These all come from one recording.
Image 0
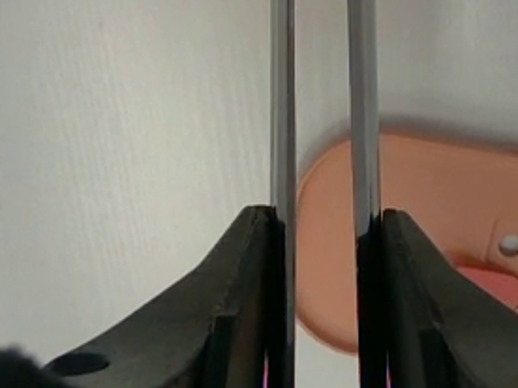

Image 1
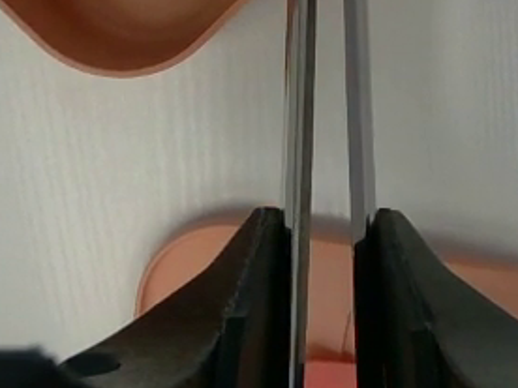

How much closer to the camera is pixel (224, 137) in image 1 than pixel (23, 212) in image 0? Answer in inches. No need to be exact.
2 in
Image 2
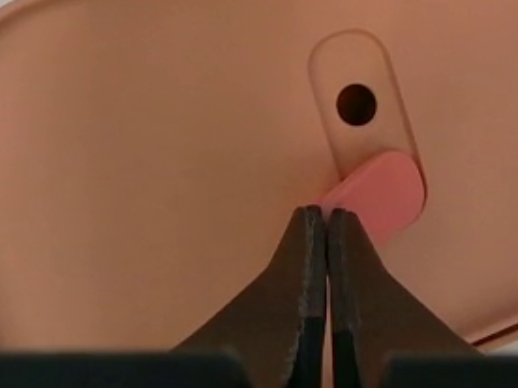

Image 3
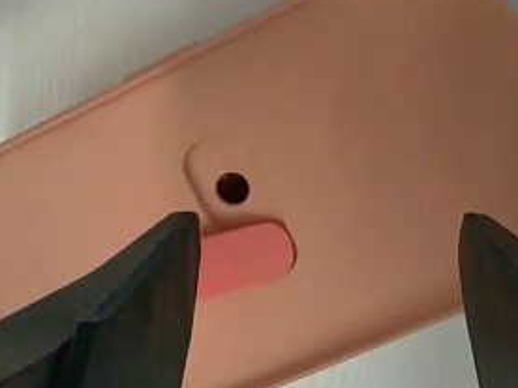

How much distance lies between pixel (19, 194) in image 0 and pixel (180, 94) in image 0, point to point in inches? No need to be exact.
3 in
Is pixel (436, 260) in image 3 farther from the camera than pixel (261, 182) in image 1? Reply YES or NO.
NO
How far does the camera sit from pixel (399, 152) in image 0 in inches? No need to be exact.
12 in
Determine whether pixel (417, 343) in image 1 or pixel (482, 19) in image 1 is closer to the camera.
Pixel (417, 343) in image 1
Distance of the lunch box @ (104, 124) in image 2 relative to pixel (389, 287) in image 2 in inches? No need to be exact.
3 in
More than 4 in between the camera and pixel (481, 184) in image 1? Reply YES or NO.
YES
